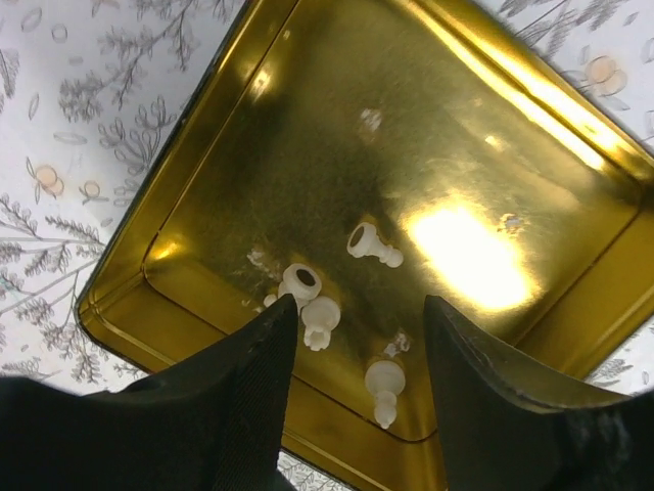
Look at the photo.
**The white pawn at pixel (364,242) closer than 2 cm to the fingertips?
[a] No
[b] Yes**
a

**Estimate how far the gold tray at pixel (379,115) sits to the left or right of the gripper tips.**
Right 0.7 cm

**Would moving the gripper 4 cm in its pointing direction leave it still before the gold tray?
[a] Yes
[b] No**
a

